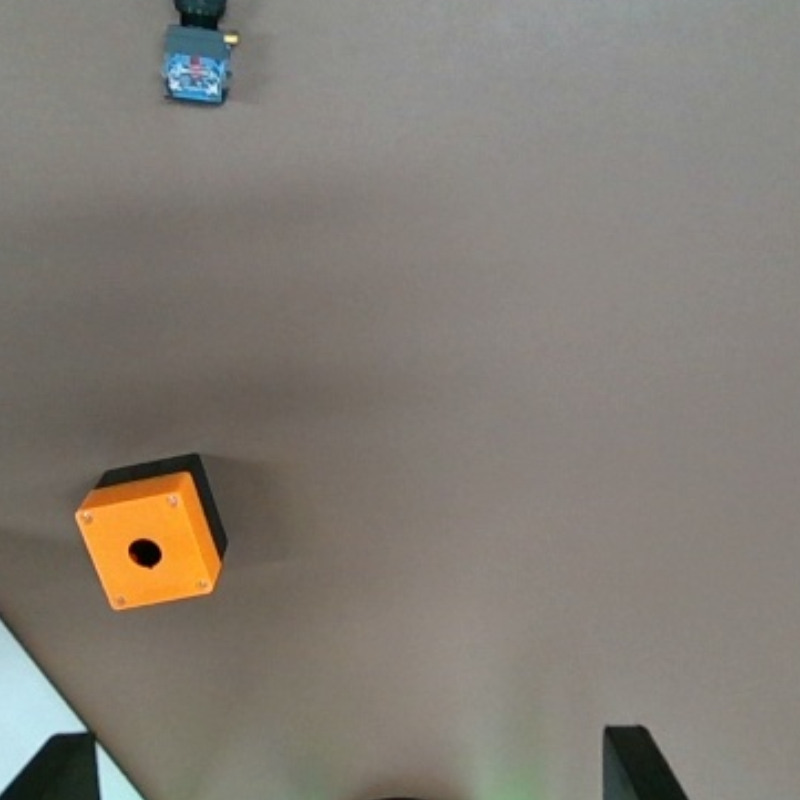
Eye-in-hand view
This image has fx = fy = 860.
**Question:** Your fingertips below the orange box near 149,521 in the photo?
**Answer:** yes

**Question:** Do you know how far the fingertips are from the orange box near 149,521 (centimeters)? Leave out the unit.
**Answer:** 42

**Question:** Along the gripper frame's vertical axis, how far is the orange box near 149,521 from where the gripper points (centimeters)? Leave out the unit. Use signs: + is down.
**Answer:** 4

